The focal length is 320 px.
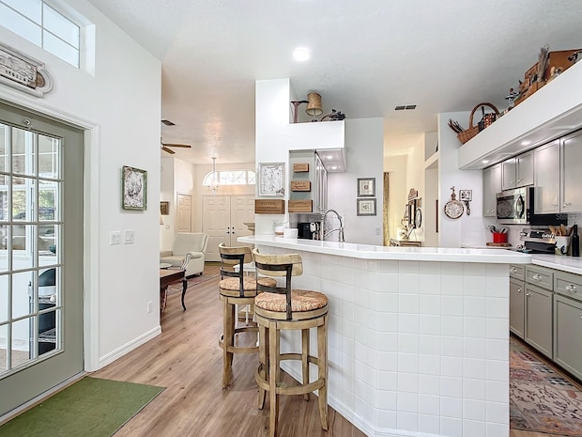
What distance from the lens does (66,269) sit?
2441mm

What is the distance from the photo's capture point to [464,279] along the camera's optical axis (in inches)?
68.2

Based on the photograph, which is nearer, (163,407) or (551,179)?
(163,407)

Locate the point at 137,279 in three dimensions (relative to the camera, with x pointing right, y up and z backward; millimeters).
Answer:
(-1480, -588, -3094)

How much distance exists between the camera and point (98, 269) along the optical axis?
2.62 metres

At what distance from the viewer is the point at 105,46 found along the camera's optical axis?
2692mm

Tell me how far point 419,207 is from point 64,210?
614cm

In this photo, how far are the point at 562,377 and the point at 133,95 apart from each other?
4.46 meters

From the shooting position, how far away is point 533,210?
3470 mm

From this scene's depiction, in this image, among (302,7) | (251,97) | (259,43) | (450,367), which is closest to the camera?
(450,367)

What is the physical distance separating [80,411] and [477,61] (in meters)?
4.58

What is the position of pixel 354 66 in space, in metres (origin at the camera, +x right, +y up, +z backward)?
(0.70, 1.67, -3.51)

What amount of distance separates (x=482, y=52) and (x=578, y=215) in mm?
1888

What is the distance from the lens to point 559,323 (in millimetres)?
2628

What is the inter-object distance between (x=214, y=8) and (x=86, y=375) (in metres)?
3.06

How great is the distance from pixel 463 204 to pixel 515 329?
6.85 feet

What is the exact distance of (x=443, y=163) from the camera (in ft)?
16.4

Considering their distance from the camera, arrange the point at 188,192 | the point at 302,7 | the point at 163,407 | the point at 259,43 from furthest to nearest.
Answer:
1. the point at 188,192
2. the point at 259,43
3. the point at 302,7
4. the point at 163,407

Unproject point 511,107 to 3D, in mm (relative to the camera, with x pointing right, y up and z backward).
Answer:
(2364, 1190, -3430)

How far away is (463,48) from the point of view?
10.2 ft

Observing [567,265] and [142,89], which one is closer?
[567,265]

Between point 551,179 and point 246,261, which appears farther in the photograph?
point 551,179

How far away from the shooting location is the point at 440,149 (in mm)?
5039
